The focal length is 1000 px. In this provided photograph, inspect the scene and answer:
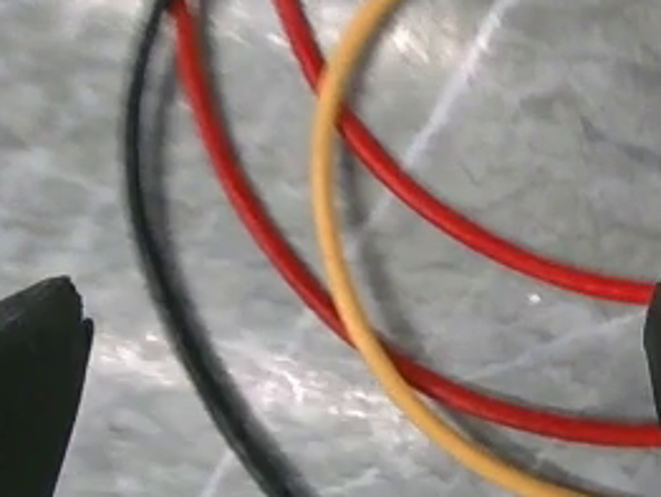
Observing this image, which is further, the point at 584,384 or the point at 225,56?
the point at 225,56

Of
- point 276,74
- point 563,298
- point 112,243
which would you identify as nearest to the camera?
point 563,298

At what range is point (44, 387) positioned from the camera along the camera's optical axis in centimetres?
13.7

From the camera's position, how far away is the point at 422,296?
0.274 meters

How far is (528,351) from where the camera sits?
10.47 inches

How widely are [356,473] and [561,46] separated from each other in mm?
131

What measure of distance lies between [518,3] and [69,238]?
152mm

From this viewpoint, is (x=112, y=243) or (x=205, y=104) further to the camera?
(x=112, y=243)

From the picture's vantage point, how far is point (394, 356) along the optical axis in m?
0.276

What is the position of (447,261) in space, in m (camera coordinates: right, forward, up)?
(0.032, 0.271, -0.003)

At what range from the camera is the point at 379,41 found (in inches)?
10.67

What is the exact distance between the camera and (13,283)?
1.042ft

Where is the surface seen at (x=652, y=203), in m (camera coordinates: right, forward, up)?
(0.083, 0.251, 0.012)

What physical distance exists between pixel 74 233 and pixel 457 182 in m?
0.120

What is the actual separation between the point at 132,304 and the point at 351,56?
10.2 cm

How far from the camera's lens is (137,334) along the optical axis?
30.5 centimetres

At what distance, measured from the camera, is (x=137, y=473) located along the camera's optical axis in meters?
0.309

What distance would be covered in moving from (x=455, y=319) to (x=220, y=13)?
11.0 centimetres

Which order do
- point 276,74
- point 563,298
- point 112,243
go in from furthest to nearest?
point 112,243
point 276,74
point 563,298

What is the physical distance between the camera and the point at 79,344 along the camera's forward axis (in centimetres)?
15.1

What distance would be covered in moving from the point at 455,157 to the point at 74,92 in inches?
4.71

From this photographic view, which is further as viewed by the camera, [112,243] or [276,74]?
[112,243]

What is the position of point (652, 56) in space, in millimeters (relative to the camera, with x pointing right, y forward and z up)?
(83, 248, 49)
